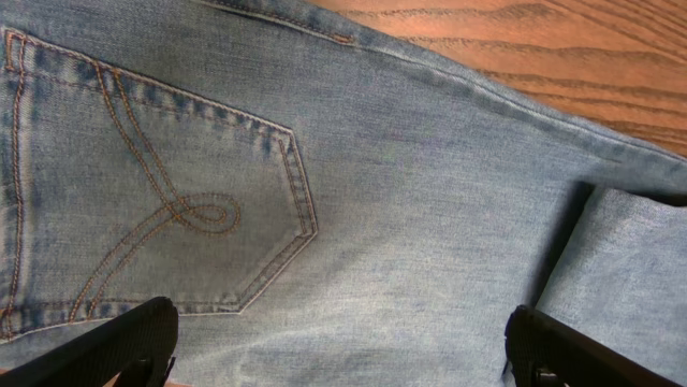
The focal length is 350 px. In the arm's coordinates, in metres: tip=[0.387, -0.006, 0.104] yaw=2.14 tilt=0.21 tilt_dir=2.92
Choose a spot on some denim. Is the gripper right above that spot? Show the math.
Denim: at (271, 170)
Going straight down, the gripper lands at: (314, 194)
Gap right in the picture: about -0.024 m
Gap up in the picture: about 0.014 m
Picture right, in the arm's axes = (cos(yaw), sin(yaw)) = (cos(2.14), sin(2.14)) = (-0.539, 0.842)
Picture up, in the arm's axes = (-sin(yaw), cos(yaw)) = (-0.842, -0.539)
Move = gap right * picture right + gap up * picture up = -0.024 * (-0.539, 0.842) + 0.014 * (-0.842, -0.539) = (0.001, -0.028) m
Goal = tip + move = (0.387, -0.006) + (0.001, -0.028) = (0.388, -0.034) m
Distance to move = sqrt(0.001^2 + (-0.028)^2) = 0.028 m
Lined up (within 0.02 m)? 0.028 >= 0.02, so no
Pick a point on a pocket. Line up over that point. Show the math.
Pocket: at (158, 203)
Going straight down, the gripper lands at: (314, 194)
Gap right in the picture: about -0.086 m
Gap up in the picture: about -0.003 m
Picture right, in the arm's axes = (cos(yaw), sin(yaw)) = (cos(2.14), sin(2.14)) = (-0.539, 0.842)
Picture up, in the arm's axes = (-sin(yaw), cos(yaw)) = (-0.842, -0.539)
Move = gap right * picture right + gap up * picture up = -0.086 * (-0.539, 0.842) + (-0.003) * (-0.842, -0.539) = (0.049, -0.071) m
Goal = tip + move = (0.387, -0.006) + (0.049, -0.071) = (0.436, -0.077) m
Distance to move = sqrt(0.049^2 + (-0.071)^2) = 0.086 m
Already lined up (within 0.02 m)? 0.086 >= 0.02, so no
